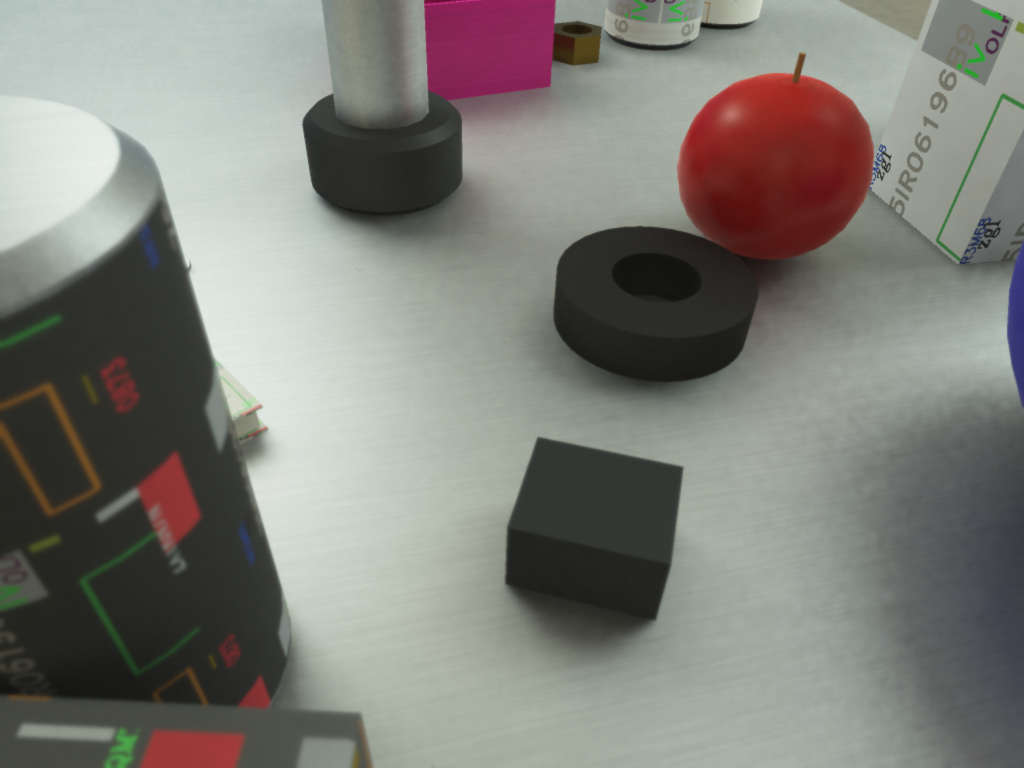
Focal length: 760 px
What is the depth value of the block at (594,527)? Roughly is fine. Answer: Approximately 18 cm.
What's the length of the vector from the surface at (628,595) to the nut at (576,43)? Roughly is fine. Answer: Approximately 40 cm.
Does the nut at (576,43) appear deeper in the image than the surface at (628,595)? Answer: Yes.
